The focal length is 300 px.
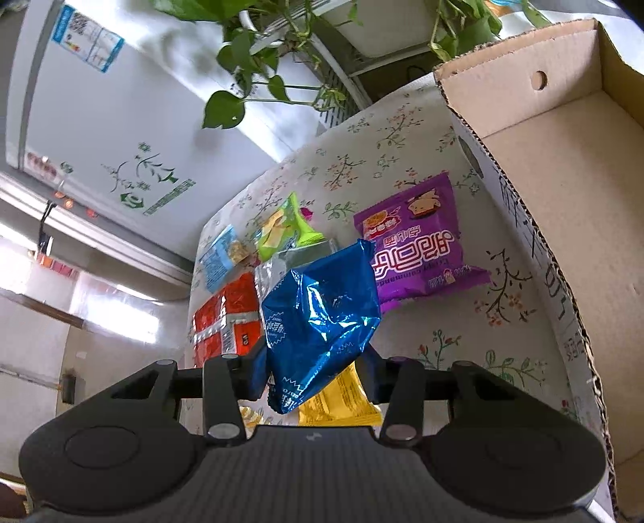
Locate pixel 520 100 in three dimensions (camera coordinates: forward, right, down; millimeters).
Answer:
(163, 163, -137)

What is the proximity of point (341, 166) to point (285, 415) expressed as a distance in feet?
0.848

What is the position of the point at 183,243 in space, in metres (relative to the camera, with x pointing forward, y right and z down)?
(0.691, -0.321, -0.077)

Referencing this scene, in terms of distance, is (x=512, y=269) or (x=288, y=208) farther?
(x=288, y=208)

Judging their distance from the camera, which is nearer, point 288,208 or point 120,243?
point 288,208

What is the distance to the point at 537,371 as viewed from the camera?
5.32 inches

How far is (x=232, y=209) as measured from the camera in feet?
1.413

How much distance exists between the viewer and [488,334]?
0.538 ft

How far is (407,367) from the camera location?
88 mm

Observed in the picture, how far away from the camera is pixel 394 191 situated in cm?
25.6

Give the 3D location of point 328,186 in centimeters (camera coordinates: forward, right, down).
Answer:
(31.6, 1.7, -9.6)

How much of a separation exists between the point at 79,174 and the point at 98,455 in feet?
2.015

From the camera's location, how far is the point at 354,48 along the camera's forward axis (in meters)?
0.469

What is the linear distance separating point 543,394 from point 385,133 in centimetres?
28.8

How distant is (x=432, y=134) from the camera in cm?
25.7

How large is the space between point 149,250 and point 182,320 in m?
0.283

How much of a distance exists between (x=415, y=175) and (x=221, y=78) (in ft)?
0.875

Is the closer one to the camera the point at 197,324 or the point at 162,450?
the point at 162,450

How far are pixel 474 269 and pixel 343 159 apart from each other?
0.217 meters

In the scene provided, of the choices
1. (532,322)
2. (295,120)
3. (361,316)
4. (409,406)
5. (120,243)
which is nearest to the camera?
(409,406)

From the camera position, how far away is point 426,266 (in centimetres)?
17.4

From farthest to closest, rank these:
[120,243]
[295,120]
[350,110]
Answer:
[120,243] > [350,110] > [295,120]

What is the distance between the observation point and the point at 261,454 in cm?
4.9
